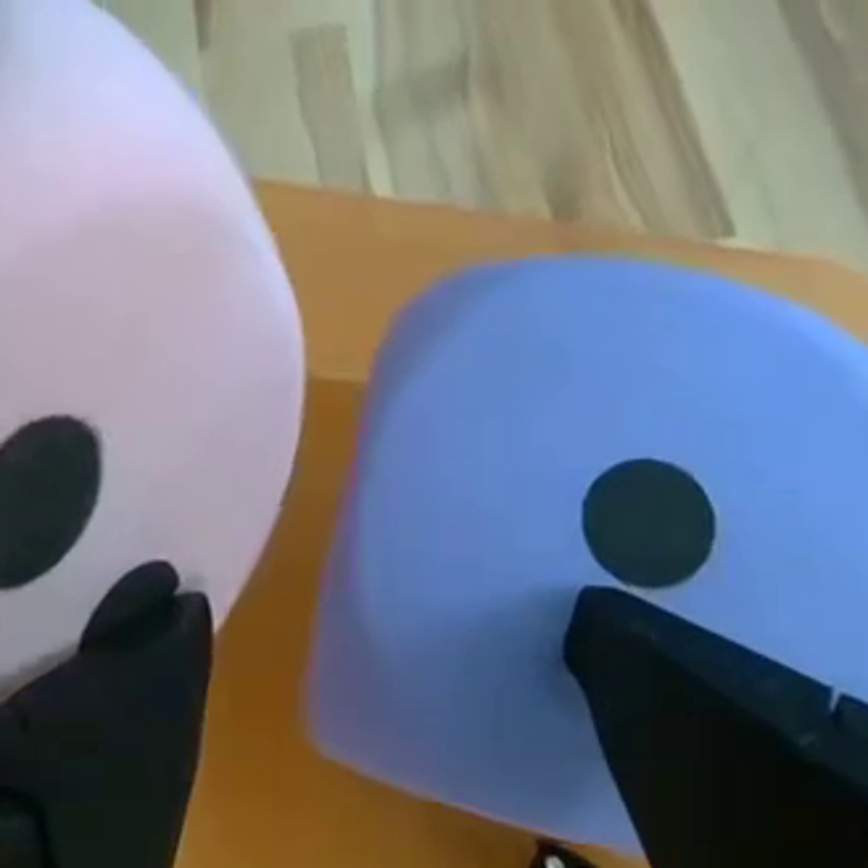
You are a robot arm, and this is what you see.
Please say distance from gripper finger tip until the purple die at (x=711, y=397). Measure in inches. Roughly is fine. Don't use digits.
Two inches.
